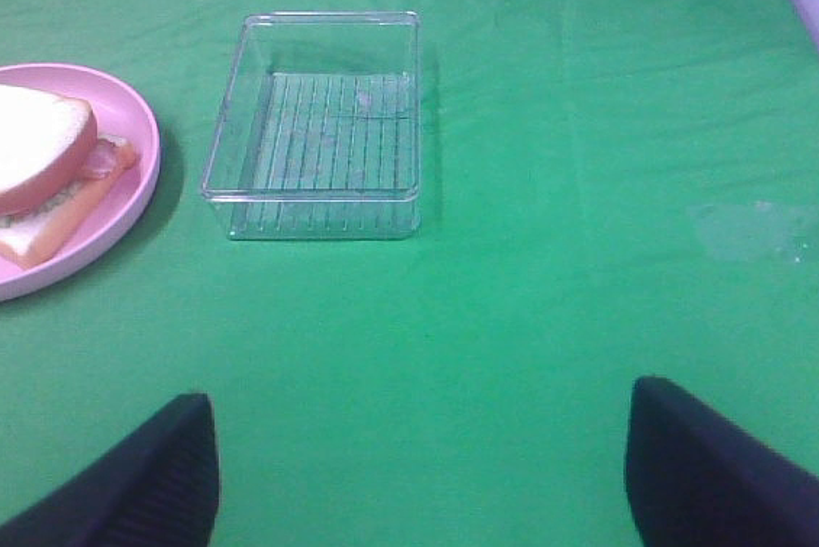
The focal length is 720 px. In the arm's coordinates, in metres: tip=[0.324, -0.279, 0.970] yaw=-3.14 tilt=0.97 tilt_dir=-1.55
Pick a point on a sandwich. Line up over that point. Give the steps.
Sandwich: pixel (13, 166)
Where the gripper would land: below the picture
Error right in the picture ≈ -0.232 m
Error up in the picture ≈ 0.240 m
Picture right, in the arm's axes = (cos(yaw), sin(yaw)) = (cos(-3.14), sin(-3.14)) = (-1.000, -0.002)
Picture up, in the arm's axes = (-sin(yaw), cos(yaw)) = (0.002, -1.000)
Move = error right × picture right + error up × picture up = -0.232 × (-1.000, -0.002) + 0.240 × (0.002, -1.000) = (0.232, -0.240) m
Target = tip + move = (0.324, -0.279) + (0.232, -0.240) = (0.556, -0.519) m
Length of the move = √(0.232² + (-0.240)²) = 0.334 m
Lined up before moving (within 0.02 m)? 0.334 ≥ 0.02, so no
